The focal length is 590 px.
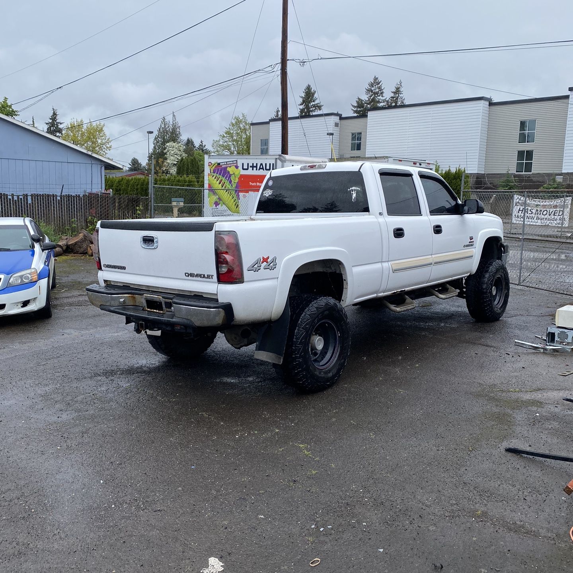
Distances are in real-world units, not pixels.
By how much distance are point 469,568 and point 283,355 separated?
2.47 metres

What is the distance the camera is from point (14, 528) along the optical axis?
327 cm

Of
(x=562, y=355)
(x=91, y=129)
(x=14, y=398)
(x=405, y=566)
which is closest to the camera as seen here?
(x=405, y=566)

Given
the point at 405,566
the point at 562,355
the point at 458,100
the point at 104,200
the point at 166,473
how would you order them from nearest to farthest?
the point at 405,566 < the point at 166,473 < the point at 562,355 < the point at 104,200 < the point at 458,100

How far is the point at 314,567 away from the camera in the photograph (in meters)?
2.95

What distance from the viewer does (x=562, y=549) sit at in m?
3.11

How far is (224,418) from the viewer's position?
4.88m

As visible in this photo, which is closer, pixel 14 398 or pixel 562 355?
pixel 14 398

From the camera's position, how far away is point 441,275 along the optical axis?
7230 mm

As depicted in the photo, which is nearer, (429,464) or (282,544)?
(282,544)

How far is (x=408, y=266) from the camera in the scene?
6.48 metres

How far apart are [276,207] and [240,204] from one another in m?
13.4

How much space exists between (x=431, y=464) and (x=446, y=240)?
375 cm

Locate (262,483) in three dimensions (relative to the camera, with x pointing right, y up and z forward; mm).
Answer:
(-154, -1256, 3787)

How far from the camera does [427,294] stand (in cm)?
738

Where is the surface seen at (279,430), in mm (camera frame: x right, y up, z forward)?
(-51, -1126, 4629)

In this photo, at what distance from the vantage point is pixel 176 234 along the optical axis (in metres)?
4.88

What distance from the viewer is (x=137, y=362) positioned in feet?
21.4

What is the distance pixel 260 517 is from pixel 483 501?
1.34 m

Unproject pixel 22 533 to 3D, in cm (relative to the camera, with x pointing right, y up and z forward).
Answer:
(-143, -134, 323)

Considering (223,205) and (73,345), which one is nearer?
(73,345)

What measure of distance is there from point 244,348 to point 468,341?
2.80 m

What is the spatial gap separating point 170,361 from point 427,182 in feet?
12.2
